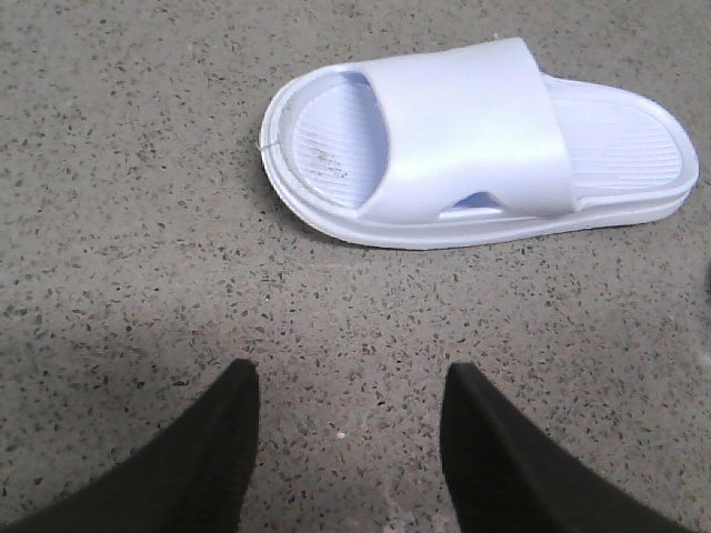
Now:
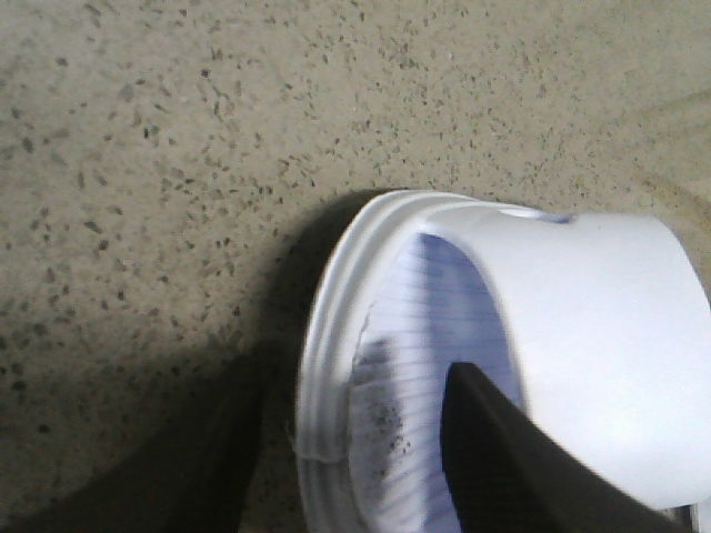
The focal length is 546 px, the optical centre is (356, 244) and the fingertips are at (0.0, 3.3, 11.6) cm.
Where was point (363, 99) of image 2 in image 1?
[323, 35]
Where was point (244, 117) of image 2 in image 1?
[248, 50]
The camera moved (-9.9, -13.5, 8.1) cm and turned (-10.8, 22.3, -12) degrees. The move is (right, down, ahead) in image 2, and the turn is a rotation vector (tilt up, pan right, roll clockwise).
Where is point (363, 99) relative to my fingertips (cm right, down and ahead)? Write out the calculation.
Same point in image 1: (323, 35)
Lens distortion: small
Corrected for the turn = (323, 35) rotated by (10.8, -22.3, 12) degrees = (146, -150)
Parallax in y = -150 - 99 = -249 px
Pixels from centre = -150 - 244 = -394 px
Depth = (focal length · move down - pixels from centre · move ahead) / parallax = (546 · (-13.5) - (-394) · 8.1) / (-249) = (-7371 - (-3191.4)) / (-249) = -4179.6 / (-249) = 16.8 cm
Right of the camera = (x - centre x) · depth / focal length = (363 - 356) · 16.8 / 546 = 0.2 cm
Down from the camera = (y - centre y) · depth / focal length = (99 - 244) · 16.8 / 546 = -4.5 cm
From the fingertips = (right, down, depth) - fingertips = (0.2, -4.5, 16.8) - (0.0, 3.3, 11.6) = (0.2, -7.8, 5.2) cm
Between the fingers? no
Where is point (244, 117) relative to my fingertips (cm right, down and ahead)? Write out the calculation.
Same point in image 1: (248, 50)
Lens distortion: small
Corrected for the turn = (248, 50) rotated by (10.8, -22.3, 12) degrees = (41, -173)
Parallax in y = -173 - 117 = -290 px
Pixels from centre = -173 - 244 = -417 px
Depth = (focal length · move down - pixels from centre · move ahead) / parallax = (546 · (-13.5) - (-417) · 8.1) / (-290) = (-7371 - (-3377.7)) / (-290) = -3993.3 / (-290) = 13.8 cm
Right of the camera = (x - centre x) · depth / focal length = (244 - 356) · 13.8 / 546 = -2.8 cm
Down from the camera = (y - centre y) · depth / focal length = (117 - 244) · 13.8 / 546 = -3.2 cm
From the fingertips = (right, down, depth) - fingertips = (-2.8, -3.2, 13.8) - (0.0, 3.3, 11.6) = (-2.8, -6.5, 2.2) cm
Between the fingers? no
